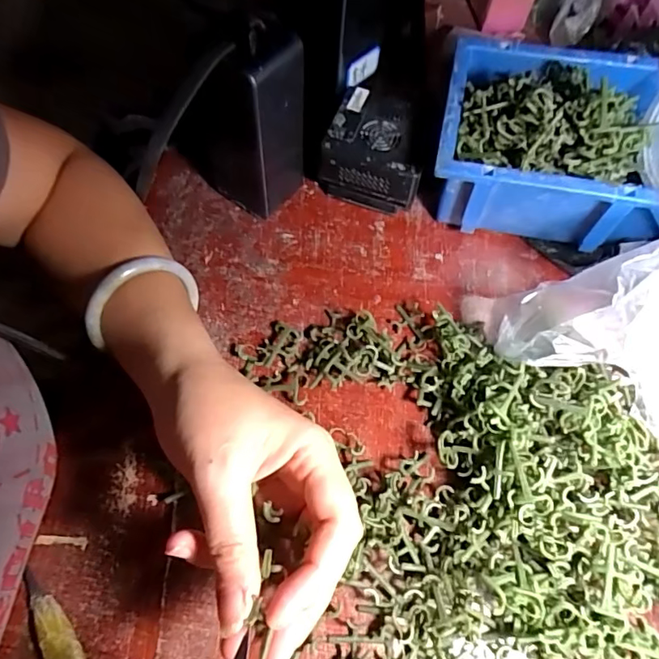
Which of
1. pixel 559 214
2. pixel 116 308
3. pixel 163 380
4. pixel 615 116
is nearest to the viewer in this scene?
pixel 163 380

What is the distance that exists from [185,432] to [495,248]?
28.3cm

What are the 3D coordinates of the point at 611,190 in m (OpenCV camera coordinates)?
(0.177, -0.087, 0.316)

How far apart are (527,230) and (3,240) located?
0.370 metres

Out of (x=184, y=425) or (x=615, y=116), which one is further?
(x=615, y=116)

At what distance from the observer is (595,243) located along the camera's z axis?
36.6 centimetres

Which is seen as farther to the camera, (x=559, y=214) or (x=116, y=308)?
(x=559, y=214)

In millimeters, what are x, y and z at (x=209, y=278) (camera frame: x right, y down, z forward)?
(-89, -37, 372)

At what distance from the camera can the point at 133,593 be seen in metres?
0.280

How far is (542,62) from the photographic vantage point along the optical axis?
356mm

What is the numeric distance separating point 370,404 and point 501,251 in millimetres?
166

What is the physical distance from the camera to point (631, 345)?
0.960 ft

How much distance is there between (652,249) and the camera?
0.906 feet

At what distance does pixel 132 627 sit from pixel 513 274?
340 millimetres

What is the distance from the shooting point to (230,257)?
38.1 cm

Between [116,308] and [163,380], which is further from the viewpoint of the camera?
[116,308]

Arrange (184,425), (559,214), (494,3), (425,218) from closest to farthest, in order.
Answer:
(184,425), (559,214), (425,218), (494,3)

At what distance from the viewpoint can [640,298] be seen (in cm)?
28.5

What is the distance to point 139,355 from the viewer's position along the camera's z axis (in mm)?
269

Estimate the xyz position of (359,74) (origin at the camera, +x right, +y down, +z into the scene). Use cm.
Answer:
(2.4, -20.5, 40.4)

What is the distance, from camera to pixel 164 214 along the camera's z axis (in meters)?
0.396

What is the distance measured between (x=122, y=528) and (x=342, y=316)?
0.630ft

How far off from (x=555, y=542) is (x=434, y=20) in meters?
0.535
